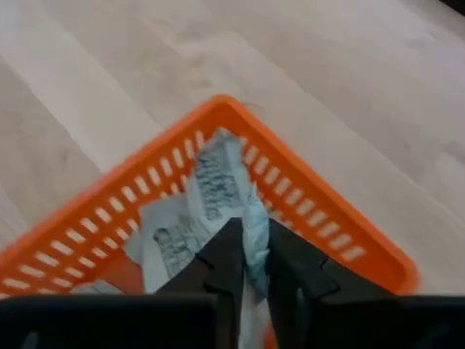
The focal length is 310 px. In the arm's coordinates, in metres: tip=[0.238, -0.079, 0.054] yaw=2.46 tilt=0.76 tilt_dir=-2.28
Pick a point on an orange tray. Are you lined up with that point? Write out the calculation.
Orange tray: pixel (66, 253)
Going straight down, the gripper lands at: (235, 258)
Error right in the image ≈ -0.074 m
Error up in the image ≈ -0.005 m
Image right, in the arm's axes = (cos(yaw), sin(yaw)) = (cos(2.46), sin(2.46)) = (-0.777, 0.630)
Image up, in the arm's axes = (-sin(yaw), cos(yaw)) = (-0.630, -0.777)
Move = error right × image right + error up × image up = -0.074 × (-0.777, 0.630) + (-0.005) × (-0.630, -0.777) = (0.061, -0.043) m
Goal = tip + move = (0.238, -0.079) + (0.061, -0.043) = (0.299, -0.122) m
Length of the move = √(0.061² + (-0.043)²) = 0.075 m
Lined up (within 0.02 m)? 0.075 ≥ 0.02, so no
